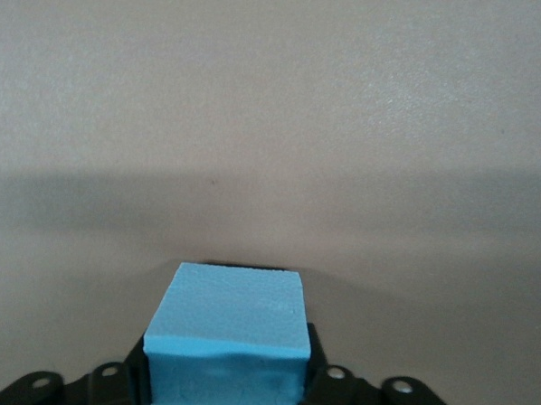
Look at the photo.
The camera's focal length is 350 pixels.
In the image, to point at the blue block, up or down for the end effector? Use a full sentence.
For the fingers to point right at the blue block, the wrist-cam view says move up.
